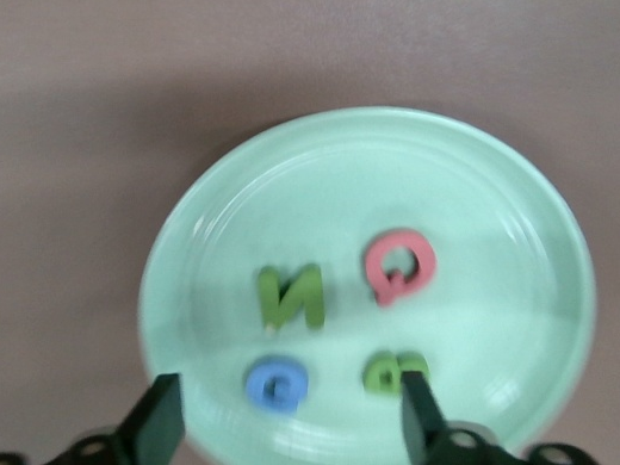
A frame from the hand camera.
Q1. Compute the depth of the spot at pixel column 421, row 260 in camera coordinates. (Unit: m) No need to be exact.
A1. 0.21

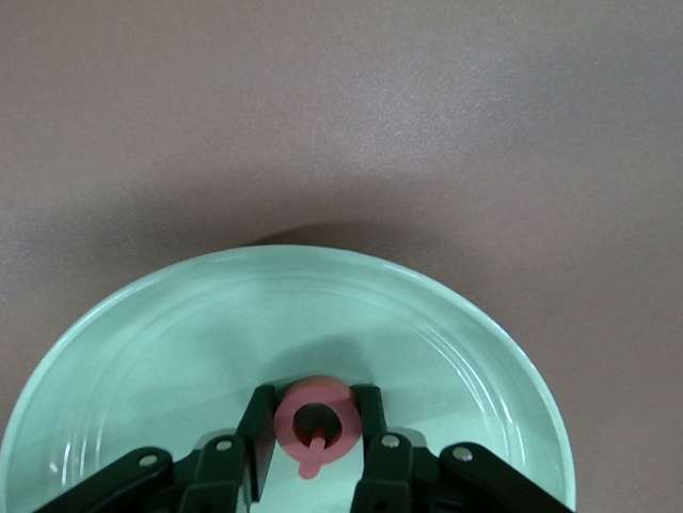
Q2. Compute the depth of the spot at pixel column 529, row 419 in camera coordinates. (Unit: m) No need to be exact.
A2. 0.14

